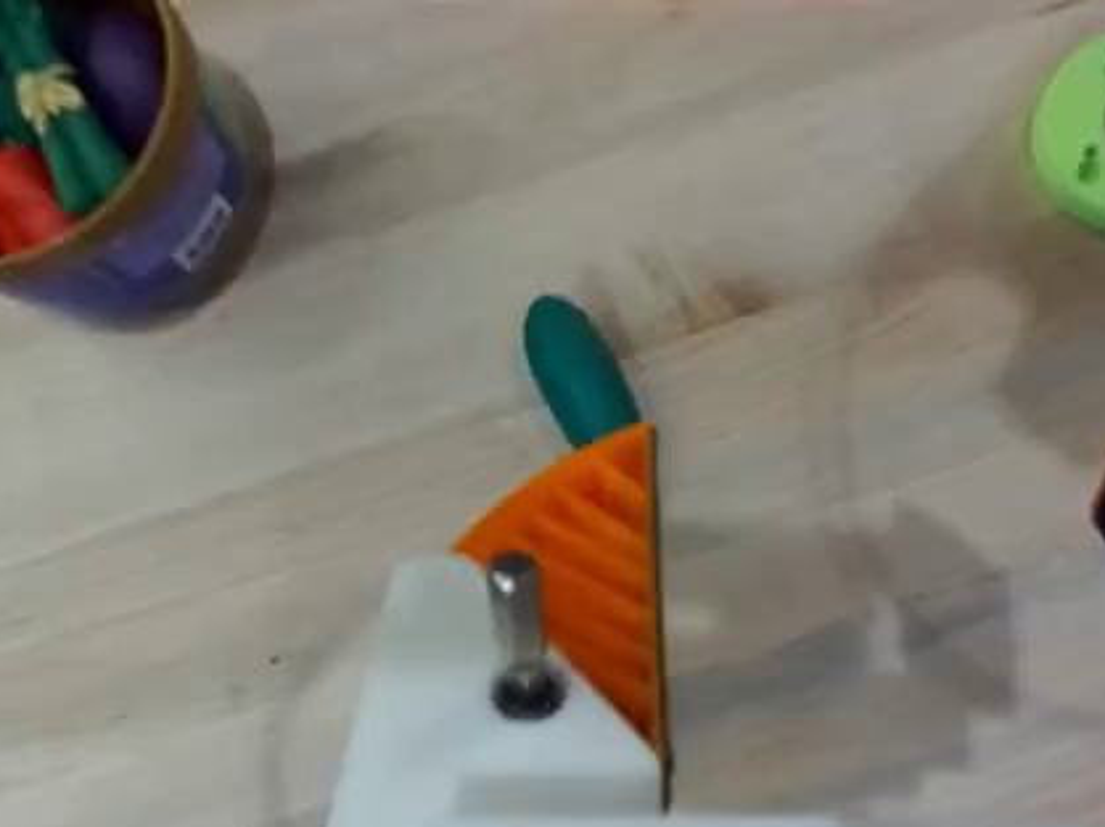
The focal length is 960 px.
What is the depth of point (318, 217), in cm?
46.2
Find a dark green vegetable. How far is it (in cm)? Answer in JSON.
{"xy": [580, 368], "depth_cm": 40.0}
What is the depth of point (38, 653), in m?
0.412
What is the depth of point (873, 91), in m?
0.475
